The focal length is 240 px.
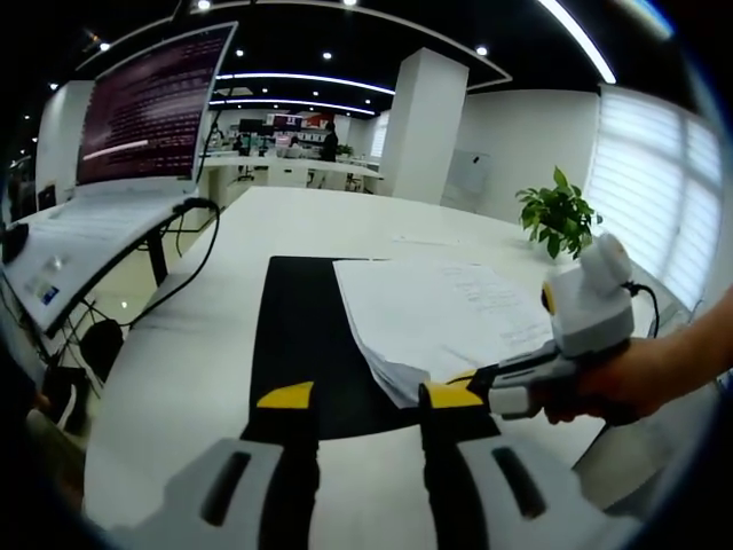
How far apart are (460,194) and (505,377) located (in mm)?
3831

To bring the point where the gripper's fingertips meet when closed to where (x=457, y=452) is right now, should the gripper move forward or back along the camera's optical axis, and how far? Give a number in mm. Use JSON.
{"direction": "back", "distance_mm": 65}

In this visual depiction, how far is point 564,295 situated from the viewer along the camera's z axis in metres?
0.118

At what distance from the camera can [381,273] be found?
0.409m

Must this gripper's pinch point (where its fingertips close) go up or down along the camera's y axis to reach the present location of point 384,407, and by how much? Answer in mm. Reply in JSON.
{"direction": "down", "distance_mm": 60}

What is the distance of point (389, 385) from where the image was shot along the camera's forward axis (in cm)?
21.0

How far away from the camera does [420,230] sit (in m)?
0.705

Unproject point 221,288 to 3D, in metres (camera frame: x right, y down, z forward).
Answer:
(-0.208, 0.019, 0.294)

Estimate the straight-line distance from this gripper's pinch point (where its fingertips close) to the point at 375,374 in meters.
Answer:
0.114

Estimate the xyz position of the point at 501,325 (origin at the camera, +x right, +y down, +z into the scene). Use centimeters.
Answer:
(19.7, 7.7, 31.7)

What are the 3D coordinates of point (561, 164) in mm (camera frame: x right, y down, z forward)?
(2157, -1236, 1841)

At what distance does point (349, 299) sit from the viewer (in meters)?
0.328

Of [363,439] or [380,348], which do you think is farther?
[380,348]

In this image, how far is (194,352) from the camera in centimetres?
19.2

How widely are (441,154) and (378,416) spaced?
3.185m

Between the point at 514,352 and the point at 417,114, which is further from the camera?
the point at 417,114

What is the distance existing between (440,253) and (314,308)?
0.374m

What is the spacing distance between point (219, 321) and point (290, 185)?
2.163 metres

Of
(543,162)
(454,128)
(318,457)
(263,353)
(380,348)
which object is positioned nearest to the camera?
(318,457)

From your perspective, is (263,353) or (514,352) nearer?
(263,353)

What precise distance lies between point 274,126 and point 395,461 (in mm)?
5335

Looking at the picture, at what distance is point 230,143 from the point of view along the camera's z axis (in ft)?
14.846

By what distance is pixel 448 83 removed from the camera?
2.205 metres

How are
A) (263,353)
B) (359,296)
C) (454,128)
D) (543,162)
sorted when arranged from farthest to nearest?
(454,128), (543,162), (359,296), (263,353)

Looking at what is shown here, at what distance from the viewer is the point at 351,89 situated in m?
4.925

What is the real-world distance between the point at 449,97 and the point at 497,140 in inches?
37.59

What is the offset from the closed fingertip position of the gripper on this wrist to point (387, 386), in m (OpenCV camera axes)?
(0.014, 0.046, 0.093)
